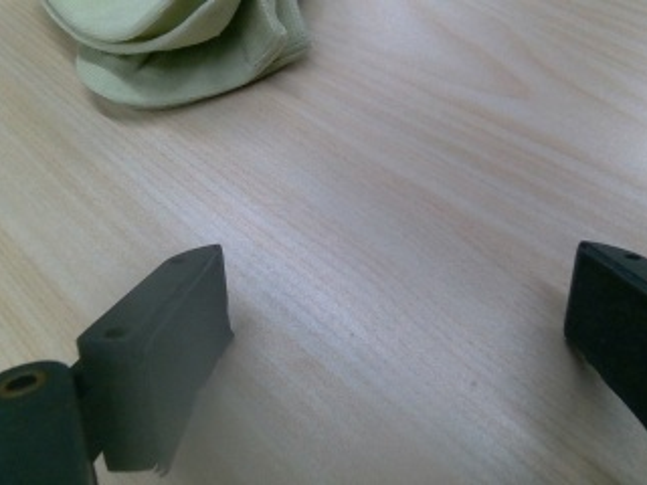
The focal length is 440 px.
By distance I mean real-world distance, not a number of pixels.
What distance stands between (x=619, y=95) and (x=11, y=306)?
18.2 cm

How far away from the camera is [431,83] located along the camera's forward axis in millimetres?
139

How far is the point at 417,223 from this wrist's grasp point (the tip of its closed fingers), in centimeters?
1.6

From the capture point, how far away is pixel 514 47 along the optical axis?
145 millimetres

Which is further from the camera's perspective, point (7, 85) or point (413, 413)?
point (7, 85)

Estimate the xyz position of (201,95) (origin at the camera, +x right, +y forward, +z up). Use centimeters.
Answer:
(-3.7, 13.9, 4.5)

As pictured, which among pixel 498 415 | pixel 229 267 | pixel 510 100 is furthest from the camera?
pixel 510 100

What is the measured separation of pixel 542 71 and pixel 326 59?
0.072 meters

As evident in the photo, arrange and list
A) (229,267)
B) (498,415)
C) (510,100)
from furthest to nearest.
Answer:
(510,100)
(229,267)
(498,415)

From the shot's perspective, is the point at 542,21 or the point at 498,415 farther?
the point at 542,21

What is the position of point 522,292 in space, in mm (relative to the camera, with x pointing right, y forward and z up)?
(49, 104, -12)

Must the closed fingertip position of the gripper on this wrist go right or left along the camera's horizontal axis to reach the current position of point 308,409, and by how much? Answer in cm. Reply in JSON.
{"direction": "left", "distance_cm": 2.1}

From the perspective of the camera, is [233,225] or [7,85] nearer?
[233,225]

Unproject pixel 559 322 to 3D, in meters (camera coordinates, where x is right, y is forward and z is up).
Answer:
(0.056, 0.099, -0.019)

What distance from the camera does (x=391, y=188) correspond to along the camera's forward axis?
121mm

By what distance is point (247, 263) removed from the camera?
0.113m

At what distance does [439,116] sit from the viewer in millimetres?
132

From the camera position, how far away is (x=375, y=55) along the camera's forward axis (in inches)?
5.79

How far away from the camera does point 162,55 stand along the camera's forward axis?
141 millimetres

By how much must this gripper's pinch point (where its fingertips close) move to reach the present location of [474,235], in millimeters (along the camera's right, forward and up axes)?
(21, 1, 10)

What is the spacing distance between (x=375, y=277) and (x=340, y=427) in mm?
35

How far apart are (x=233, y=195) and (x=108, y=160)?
4.0cm

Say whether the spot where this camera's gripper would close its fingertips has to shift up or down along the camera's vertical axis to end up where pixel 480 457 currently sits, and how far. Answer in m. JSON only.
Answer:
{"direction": "down", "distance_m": 0.036}

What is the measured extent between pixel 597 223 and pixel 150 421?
0.113 m

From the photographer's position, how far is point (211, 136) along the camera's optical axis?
0.134 metres

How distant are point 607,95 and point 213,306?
0.440ft

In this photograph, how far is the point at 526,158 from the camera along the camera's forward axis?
0.402ft
